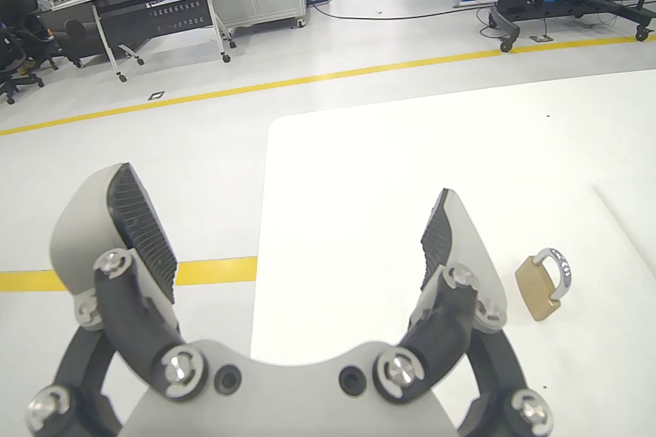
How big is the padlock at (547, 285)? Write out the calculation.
True size ≈ 4.4 cm
Endpoints: (532, 255), (558, 307)
Apparent size = √((558 − 532)² + (307 − 255)²) = 58 px
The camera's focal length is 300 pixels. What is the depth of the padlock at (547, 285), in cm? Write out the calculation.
Depth = focal length × true size ÷ apparent size = 300 × 4.4 ÷ 58 = 22.8 cm
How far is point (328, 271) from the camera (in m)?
0.305
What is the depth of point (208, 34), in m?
3.486
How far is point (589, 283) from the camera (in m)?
0.251
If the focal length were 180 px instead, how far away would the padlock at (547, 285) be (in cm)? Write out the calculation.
Depth = focal length × true size ÷ apparent size = 180 × 4.4 ÷ 58 = 13.7 cm
